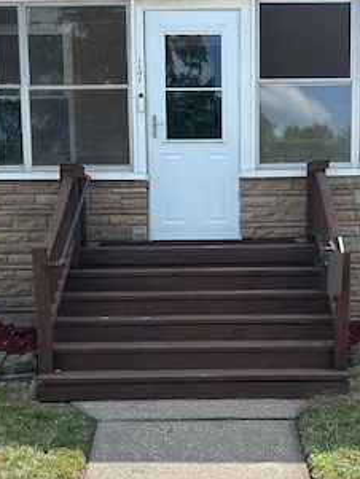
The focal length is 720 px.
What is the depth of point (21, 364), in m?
5.891
